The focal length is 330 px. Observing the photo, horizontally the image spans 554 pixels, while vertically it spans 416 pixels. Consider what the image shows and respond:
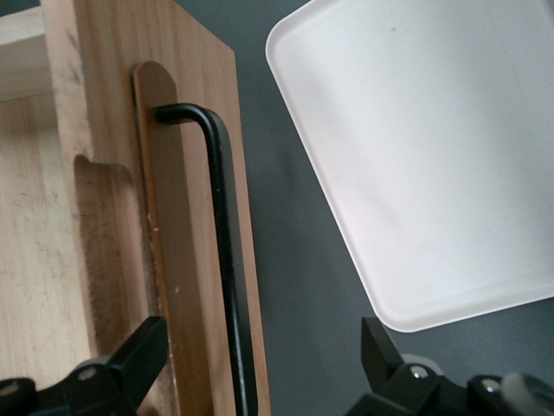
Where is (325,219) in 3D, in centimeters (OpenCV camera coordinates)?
(5.3, 1.3, 39.8)

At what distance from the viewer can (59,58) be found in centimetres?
12.1

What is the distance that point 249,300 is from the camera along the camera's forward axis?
231mm

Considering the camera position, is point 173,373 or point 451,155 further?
point 451,155

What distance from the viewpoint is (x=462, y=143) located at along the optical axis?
345 millimetres

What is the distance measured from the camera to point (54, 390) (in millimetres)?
97

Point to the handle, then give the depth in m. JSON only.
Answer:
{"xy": [221, 243], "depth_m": 0.148}

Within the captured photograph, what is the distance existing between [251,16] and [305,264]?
0.308 m

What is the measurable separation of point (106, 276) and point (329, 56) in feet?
1.105

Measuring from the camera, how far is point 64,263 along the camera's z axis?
25.9 centimetres

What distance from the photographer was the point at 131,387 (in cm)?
10.8

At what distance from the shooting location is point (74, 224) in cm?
12.7

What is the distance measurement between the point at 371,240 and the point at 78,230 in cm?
31.7

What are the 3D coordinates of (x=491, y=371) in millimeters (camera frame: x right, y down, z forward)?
(231, 179, 363)

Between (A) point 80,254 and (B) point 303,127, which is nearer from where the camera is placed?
(A) point 80,254

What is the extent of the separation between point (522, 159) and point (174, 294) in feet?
1.154

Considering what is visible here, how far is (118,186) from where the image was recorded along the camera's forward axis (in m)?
0.143

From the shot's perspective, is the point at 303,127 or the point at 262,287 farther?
the point at 262,287
